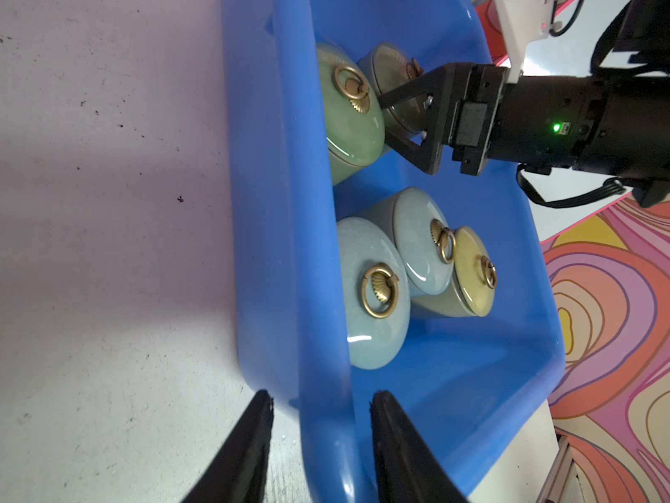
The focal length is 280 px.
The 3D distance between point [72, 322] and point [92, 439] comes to 0.05 m.
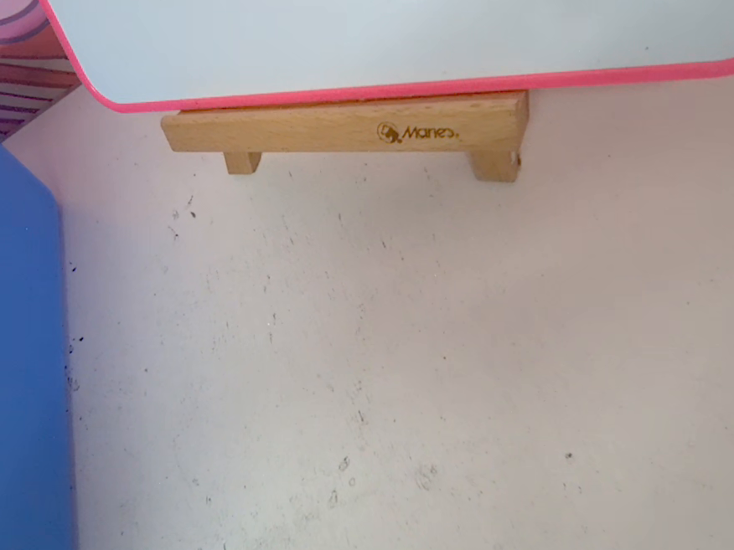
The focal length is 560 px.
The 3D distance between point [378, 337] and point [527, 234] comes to 0.09 m.
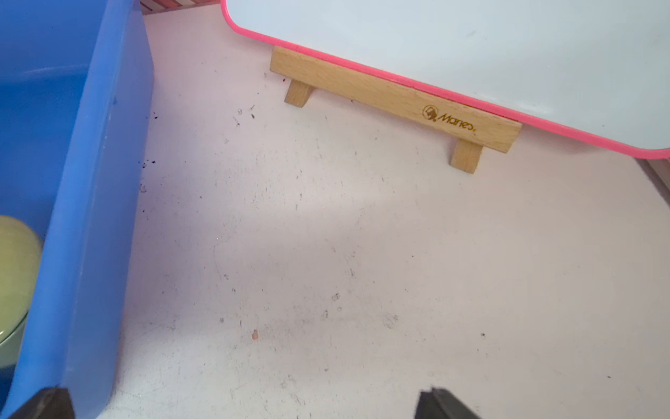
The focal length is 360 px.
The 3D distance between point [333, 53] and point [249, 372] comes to 0.24 m.
